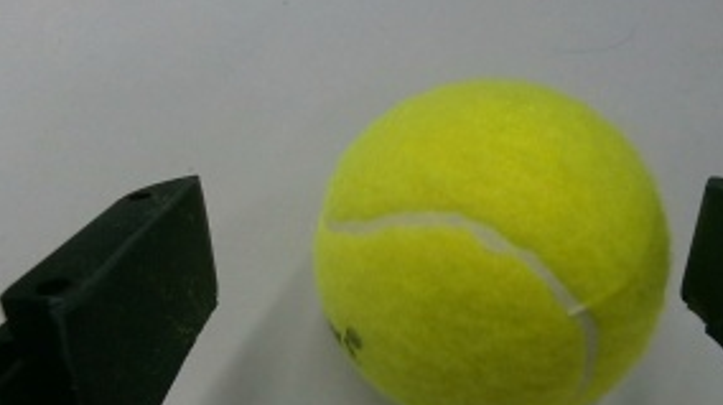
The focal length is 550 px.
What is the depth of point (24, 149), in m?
0.14
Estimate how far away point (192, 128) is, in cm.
15.1
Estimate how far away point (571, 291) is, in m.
0.08
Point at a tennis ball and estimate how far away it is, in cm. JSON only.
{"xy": [492, 243], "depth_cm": 7.8}
